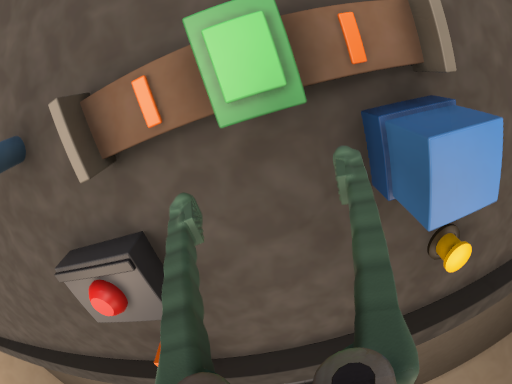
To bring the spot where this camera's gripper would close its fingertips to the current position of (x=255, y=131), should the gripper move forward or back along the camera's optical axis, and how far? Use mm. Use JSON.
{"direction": "forward", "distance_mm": 82}

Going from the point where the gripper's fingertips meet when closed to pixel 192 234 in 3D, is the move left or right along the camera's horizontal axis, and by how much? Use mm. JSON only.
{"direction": "left", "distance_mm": 43}

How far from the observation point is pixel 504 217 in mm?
303

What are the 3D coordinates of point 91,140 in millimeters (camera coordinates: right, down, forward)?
(-174, -54, 226)

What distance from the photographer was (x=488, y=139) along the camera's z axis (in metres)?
0.139

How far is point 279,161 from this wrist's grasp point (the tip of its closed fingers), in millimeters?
101

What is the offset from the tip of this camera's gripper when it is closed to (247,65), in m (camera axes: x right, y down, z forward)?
(-0.012, -0.078, -0.020)

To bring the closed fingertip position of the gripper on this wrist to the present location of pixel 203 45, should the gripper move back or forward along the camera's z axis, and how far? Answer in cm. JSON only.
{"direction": "back", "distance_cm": 2.0}

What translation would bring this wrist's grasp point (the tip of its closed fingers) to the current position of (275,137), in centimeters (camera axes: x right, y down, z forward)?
(1.4, -5.2, 8.5)

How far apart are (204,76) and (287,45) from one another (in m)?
0.061

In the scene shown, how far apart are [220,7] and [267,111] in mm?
83

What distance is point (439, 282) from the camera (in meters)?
0.356

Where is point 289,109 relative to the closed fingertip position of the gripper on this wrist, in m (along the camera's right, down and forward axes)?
(0.028, -0.079, 0.073)

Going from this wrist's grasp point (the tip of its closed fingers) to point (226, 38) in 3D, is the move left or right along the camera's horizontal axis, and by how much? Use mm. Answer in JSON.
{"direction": "left", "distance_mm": 25}

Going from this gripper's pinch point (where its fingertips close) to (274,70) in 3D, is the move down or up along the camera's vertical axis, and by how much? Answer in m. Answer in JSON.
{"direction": "up", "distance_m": 0.075}

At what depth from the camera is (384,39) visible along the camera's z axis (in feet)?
0.623

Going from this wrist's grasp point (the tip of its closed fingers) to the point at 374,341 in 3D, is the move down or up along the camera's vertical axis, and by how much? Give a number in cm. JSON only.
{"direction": "down", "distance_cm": 4.0}

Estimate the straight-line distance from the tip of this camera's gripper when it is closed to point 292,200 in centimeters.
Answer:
12.1

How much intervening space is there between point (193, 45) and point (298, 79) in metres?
0.077

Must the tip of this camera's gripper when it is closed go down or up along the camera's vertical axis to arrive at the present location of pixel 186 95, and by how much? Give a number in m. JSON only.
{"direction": "up", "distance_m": 0.084}
